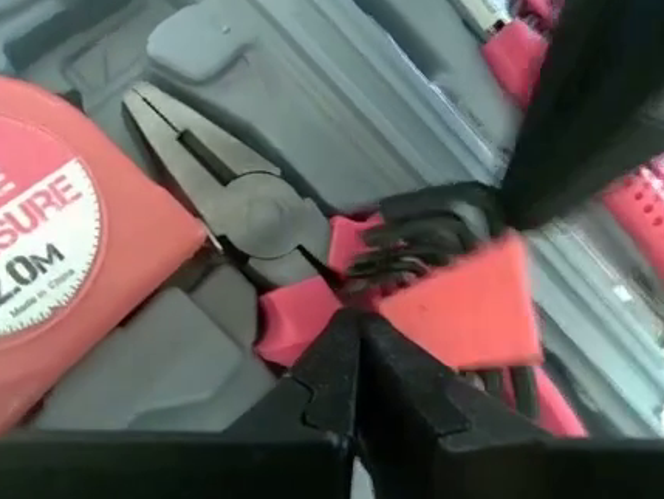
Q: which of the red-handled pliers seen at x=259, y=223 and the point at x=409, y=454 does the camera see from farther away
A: The red-handled pliers seen at x=259, y=223 is the farther one.
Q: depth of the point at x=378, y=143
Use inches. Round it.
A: Roughly 6 inches from the viewpoint.
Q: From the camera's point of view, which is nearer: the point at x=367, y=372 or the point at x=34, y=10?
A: Going with the point at x=367, y=372.
